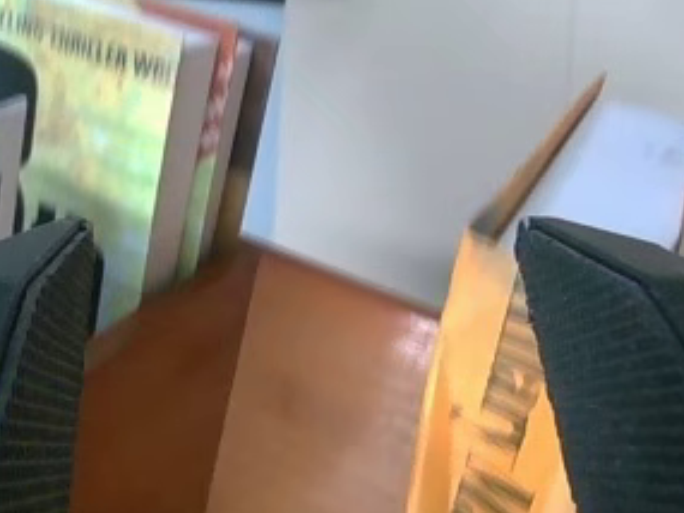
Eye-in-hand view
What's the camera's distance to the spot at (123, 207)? 27 cm
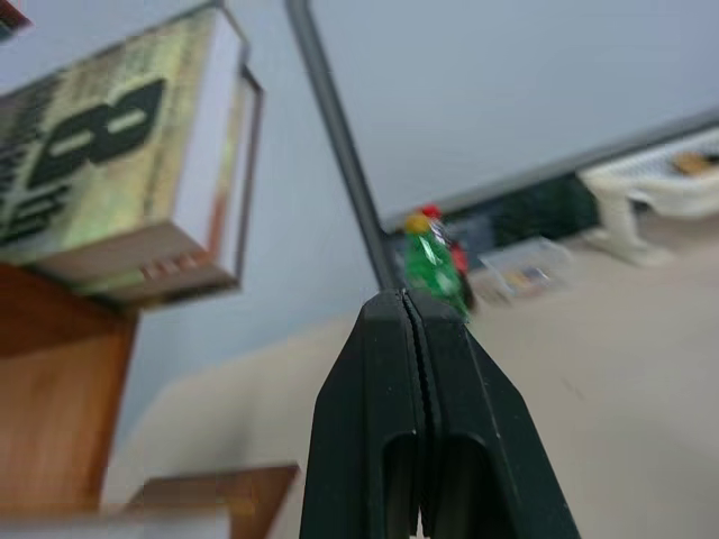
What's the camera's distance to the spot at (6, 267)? 18 cm
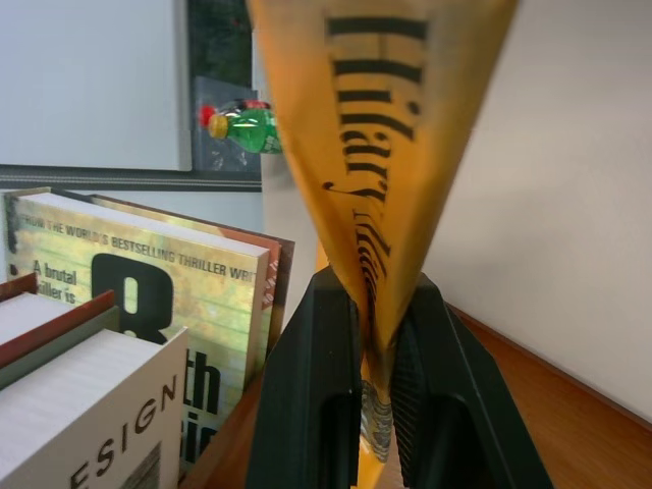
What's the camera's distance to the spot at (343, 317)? 7 cm
